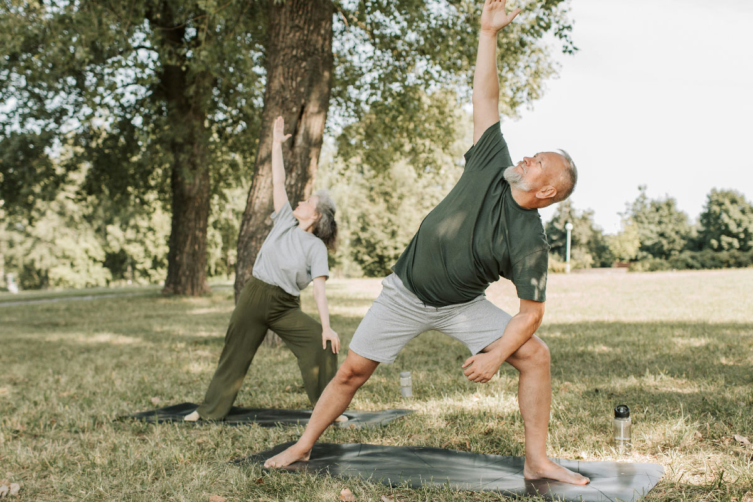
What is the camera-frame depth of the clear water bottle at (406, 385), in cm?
565.2
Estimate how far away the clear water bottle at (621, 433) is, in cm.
394.1
